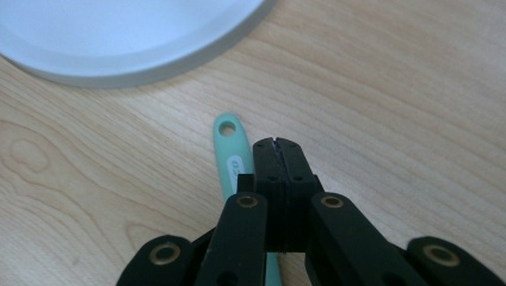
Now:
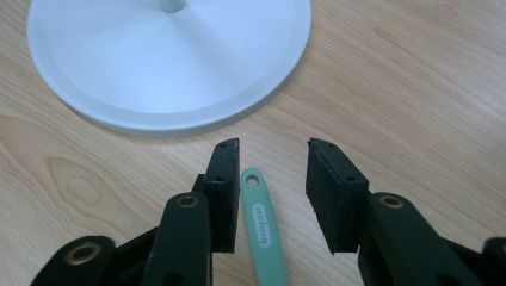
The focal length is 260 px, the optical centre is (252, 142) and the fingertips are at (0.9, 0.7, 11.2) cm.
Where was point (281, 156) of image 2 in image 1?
[264, 98]
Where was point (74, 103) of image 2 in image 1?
[14, 55]
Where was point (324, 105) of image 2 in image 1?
[318, 31]
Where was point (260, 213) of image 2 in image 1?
[237, 167]
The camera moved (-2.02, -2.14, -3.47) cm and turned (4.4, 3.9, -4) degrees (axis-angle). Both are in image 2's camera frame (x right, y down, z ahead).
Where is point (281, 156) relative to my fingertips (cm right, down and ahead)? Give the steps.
In image 1: (264, 98)
Lens distortion: small
With the camera's turn undone = (264, 98) rotated by (-4.4, -3.9, 4) degrees = (249, 119)
Parallax in y = 119 - 156 = -37 px
Pixels from centre = 119 - 142 = -23 px
Depth = (focal length * move down - pixels from centre * move ahead) / parallax = (260 * (-2.14) - (-23) * (-3.47)) / (-37) = (-556.4 - 79.81) / (-37) = -636.21 / (-37) = 17.2 cm
Right of the camera = (x - centre x) * depth / focal length = (281 - 252) * 17.2 / 260 = 1.9 cm
Down from the camera = (y - centre y) * depth / focal length = (156 - 142) * 17.2 / 260 = 0.9 cm
From the fingertips = (right, down, depth) - fingertips = (1.9, 0.9, 17.2) - (0.9, 0.7, 11.2) = (1.0, 0.2, 6.0) cm
Would closing now pinch that exact spot? no
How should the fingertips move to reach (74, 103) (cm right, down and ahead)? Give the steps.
In image 1: (14, 55)
Lens distortion: small
With the camera's turn undone = (14, 55) rotated by (-4.4, -3.9, 4) degrees = (-7, 54)
Parallax in x = -7 - 74 = -81 px
Pixels from centre = -7 - 252 = -259 px
Depth = (focal length * move right - pixels from centre * move ahead) / parallax = (260 * (-2.02) - (-259) * (-3.47)) / (-81) = (-525.2 - 898.73) / (-81) = -1423.93 / (-81) = 17.6 cm
Right of the camera = (x - centre x) * depth / focal length = (74 - 252) * 17.6 / 260 = -12.0 cm
Down from the camera = (y - centre y) * depth / focal length = (103 - 142) * 17.6 / 260 = -2.6 cm
From the fingertips = (right, down, depth) - fingertips = (-12.0, -2.6, 17.6) - (0.9, 0.7, 11.2) = (-12.9, -3.3, 6.4) cm
Would closing now pinch that exact spot? no
